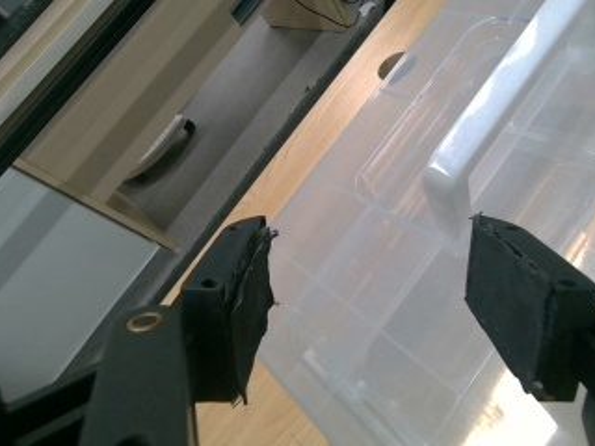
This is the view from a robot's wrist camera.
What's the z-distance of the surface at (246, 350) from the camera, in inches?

~3.4 in.

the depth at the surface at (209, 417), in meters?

~0.411 m.

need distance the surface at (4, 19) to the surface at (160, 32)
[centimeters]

~71.1 cm.

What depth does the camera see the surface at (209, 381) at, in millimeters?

~79 mm.

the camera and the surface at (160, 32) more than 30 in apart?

Yes.

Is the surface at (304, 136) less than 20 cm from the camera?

No.

